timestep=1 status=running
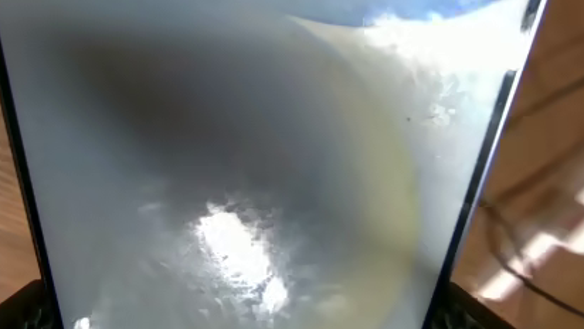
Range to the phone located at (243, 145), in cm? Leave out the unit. 7.0
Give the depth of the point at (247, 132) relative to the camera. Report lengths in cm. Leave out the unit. 7.0
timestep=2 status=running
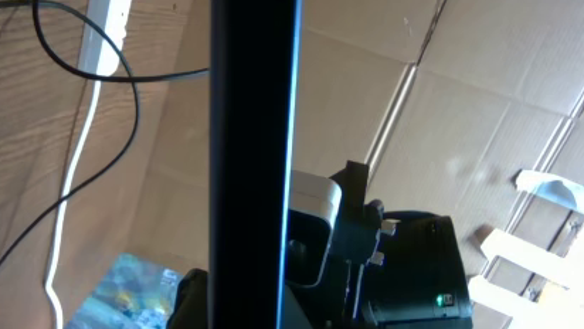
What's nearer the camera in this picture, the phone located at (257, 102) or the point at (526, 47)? phone located at (257, 102)
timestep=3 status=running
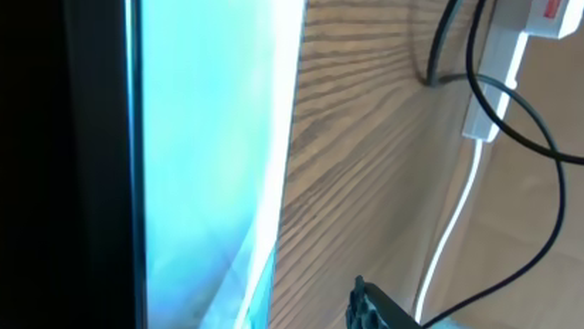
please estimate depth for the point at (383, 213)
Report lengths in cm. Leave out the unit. 27.3
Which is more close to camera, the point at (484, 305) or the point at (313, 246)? point at (313, 246)
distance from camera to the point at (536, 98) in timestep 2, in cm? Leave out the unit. 91.5
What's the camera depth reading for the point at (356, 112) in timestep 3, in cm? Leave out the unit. 18.2
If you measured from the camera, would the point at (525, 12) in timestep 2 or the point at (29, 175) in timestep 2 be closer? point at (29, 175) in timestep 2
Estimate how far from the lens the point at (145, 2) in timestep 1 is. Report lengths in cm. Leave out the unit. 5.9
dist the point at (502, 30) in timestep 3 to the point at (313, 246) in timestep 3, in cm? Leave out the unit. 30.6
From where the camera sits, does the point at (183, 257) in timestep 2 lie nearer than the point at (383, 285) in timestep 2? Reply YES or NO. NO
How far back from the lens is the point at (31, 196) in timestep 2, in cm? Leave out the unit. 46.1
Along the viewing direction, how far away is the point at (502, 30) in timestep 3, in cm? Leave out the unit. 40.2
